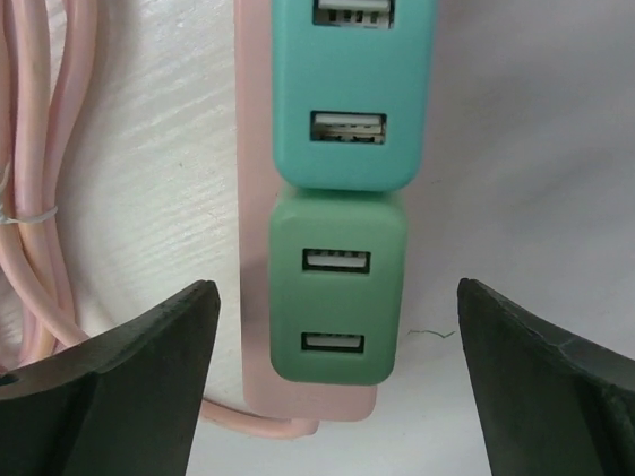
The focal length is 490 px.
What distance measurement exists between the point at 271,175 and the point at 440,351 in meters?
0.097

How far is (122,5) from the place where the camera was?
0.474 feet

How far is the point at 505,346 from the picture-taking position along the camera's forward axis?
103 mm

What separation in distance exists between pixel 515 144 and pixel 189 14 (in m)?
0.106

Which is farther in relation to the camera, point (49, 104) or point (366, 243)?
point (49, 104)

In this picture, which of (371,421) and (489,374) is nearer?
(489,374)

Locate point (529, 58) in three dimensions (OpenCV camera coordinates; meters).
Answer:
(0.063, -0.053, 0.141)

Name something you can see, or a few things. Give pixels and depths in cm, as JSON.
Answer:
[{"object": "end green plug", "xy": [336, 301], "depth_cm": 9.3}, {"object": "strip", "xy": [254, 301], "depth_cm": 14.9}, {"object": "teal plug", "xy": [350, 68], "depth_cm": 7.7}]

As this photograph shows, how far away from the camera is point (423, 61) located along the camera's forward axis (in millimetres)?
76

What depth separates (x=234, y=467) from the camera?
0.702 feet

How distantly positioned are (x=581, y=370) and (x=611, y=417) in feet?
0.050

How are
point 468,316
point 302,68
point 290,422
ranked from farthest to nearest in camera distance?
point 290,422, point 468,316, point 302,68

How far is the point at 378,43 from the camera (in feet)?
0.246

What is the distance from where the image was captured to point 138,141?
6.31 inches

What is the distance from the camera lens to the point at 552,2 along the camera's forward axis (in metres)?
0.135

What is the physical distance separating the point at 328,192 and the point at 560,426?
0.180ft

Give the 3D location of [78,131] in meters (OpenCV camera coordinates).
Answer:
(-0.077, -0.034, 0.160)

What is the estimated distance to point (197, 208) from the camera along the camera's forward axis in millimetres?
168
